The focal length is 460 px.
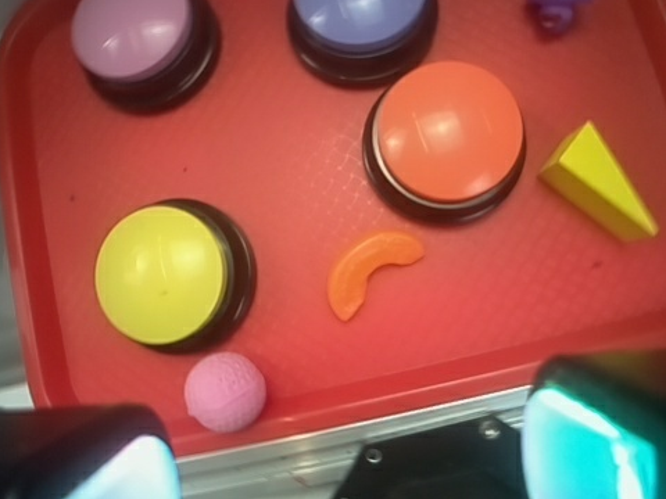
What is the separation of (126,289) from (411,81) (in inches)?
7.02

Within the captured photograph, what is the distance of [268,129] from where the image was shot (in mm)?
269

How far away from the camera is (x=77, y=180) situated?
0.909 feet

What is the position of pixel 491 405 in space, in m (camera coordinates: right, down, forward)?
(0.082, 0.081, 0.230)

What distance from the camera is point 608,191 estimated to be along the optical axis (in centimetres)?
22.0

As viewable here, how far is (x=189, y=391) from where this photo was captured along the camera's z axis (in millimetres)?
226

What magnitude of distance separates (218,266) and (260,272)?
0.033 meters

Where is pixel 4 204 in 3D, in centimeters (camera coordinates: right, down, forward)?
(-19.6, -2.7, 26.9)

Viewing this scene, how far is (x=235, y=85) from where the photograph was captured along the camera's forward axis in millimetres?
275

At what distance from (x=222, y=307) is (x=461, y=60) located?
0.194 m

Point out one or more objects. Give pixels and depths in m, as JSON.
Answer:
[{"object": "orange button", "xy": [447, 140], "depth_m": 0.229}, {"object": "yellow button", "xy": [172, 275], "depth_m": 0.229}]

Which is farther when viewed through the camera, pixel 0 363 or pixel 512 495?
pixel 0 363

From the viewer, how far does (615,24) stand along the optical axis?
259mm

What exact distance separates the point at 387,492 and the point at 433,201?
0.149 m

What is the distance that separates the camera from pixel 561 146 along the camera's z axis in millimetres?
239

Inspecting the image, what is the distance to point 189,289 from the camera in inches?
9.02
